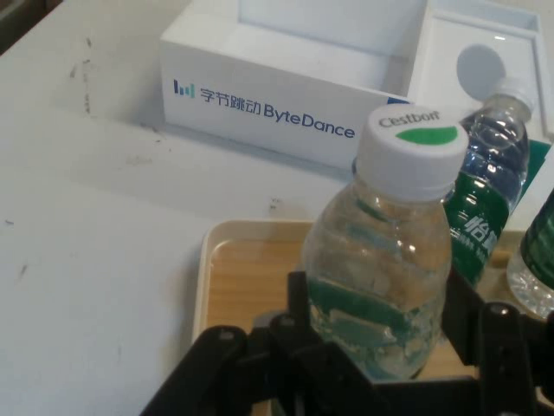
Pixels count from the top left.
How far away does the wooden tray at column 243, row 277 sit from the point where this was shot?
35 cm.
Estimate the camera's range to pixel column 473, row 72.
43 cm.
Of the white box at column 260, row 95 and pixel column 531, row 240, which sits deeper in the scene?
The white box at column 260, row 95.
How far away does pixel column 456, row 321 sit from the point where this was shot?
16 cm.
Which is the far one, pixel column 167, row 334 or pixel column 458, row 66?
Pixel column 458, row 66.
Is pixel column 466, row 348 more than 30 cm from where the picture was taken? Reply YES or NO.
NO.
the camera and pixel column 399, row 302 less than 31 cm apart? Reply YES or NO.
YES.
